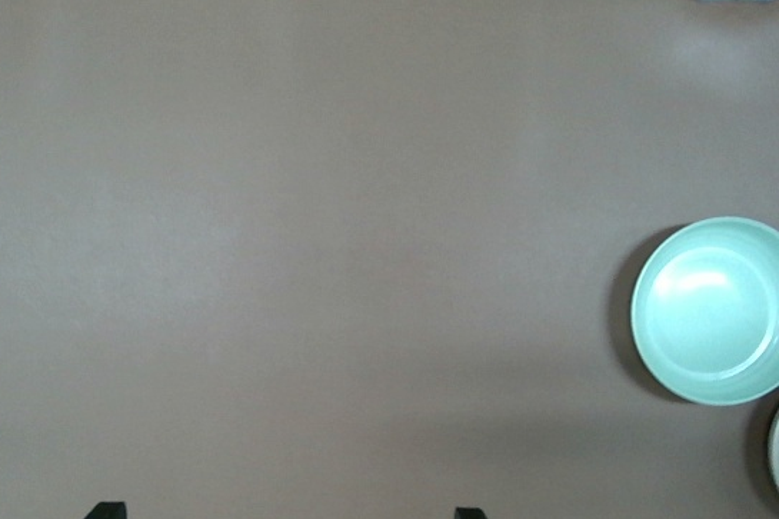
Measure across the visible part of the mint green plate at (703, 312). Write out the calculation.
Real span ~ 19.5 cm
Opposite edges: (705, 220), (705, 403)
Span in pixels = 403 - 220 = 183 px
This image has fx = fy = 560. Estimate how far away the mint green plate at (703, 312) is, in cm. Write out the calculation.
Depth = focal length * real span / span in pixels = 560 * 19.5 / 183 = 59.7 cm
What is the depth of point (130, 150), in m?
0.594
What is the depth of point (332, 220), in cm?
59.8
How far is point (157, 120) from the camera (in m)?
0.593
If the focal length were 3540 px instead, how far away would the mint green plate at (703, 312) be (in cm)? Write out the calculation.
Depth = focal length * real span / span in pixels = 3540 * 19.5 / 183 = 377.2 cm
